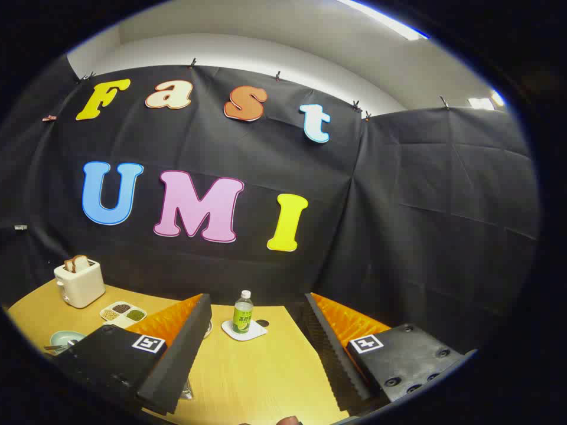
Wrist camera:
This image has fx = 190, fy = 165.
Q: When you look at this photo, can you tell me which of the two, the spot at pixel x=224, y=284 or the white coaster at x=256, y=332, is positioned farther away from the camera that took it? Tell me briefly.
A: The spot at pixel x=224, y=284, it's more distant.
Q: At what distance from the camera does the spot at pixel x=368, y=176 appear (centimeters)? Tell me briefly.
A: 93.5 centimetres or so.
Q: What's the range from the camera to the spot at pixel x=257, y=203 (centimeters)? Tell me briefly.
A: Looks like 87.0 centimetres.
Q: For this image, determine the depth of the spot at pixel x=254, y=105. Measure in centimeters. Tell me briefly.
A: Its depth is about 83.0 centimetres.
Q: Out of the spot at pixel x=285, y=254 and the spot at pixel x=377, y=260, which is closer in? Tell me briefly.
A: Closer: the spot at pixel x=377, y=260
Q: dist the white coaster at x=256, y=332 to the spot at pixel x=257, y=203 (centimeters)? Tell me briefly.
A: That's roughly 61.6 centimetres.
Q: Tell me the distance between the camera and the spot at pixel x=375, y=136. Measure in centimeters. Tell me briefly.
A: Looks like 91.6 centimetres.
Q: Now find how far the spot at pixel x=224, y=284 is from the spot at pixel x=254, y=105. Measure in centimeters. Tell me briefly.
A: It comes to 102.2 centimetres.
